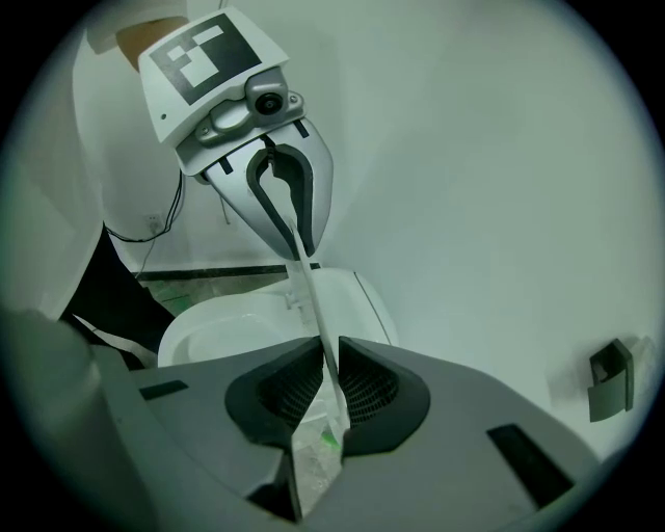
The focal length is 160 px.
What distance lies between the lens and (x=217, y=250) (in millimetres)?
708

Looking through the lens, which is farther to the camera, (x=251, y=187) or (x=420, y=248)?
(x=420, y=248)

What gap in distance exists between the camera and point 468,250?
15.31 inches

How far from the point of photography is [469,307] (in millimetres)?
385

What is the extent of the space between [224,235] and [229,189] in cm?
71.5

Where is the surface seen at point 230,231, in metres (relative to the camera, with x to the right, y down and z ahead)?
(-0.483, -0.146, 0.656)

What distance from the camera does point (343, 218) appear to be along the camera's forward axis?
899mm

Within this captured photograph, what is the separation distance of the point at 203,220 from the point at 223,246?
0.185 meters

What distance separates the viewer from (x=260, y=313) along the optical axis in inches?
16.64

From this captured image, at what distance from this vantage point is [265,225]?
119mm

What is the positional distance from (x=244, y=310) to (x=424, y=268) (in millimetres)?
610

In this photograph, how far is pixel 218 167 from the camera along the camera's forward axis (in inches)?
3.63

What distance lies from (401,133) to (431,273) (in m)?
0.597

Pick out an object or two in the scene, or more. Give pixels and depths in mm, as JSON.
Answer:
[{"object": "white bowl", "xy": [213, 331], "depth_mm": 360}]

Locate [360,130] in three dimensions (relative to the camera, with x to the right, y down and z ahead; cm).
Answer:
(11.0, -52.5, 51.0)

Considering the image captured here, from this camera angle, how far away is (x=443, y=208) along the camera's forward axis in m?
0.445

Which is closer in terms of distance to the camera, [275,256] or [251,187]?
[251,187]

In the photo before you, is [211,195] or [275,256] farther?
[275,256]
